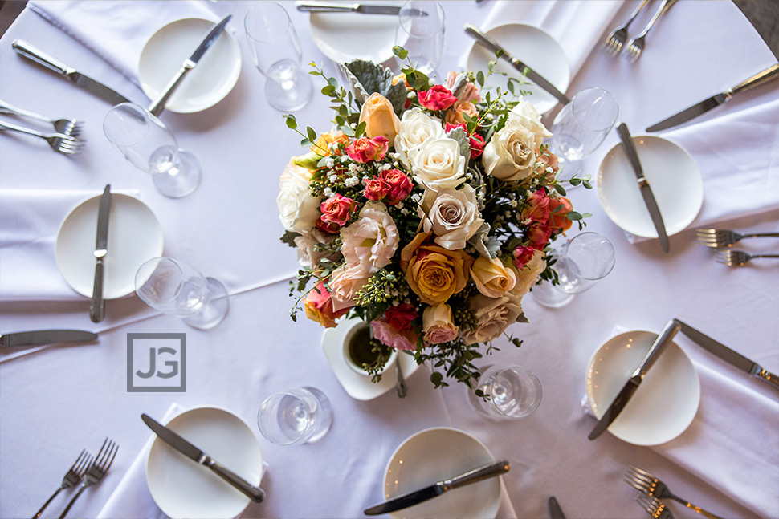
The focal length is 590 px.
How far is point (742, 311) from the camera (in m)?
0.914
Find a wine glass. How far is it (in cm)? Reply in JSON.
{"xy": [152, 149], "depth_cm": 90.2}
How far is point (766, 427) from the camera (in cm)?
86.6
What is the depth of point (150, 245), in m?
0.936
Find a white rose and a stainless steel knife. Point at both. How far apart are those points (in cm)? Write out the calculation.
White rose: at (296, 200), depth: about 63.1 cm
Stainless steel knife: at (100, 256), depth: about 91.0 cm
Gap in the image plane: about 34.9 cm
Depth gap = 91.0 - 63.1 = 27.9 cm
Straight-line distance = sqrt(gap in the image plane^2 + depth gap^2) = sqrt(34.9^2 + 27.9^2) = 44.7 cm
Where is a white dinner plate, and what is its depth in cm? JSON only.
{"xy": [652, 395], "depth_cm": 87.7}
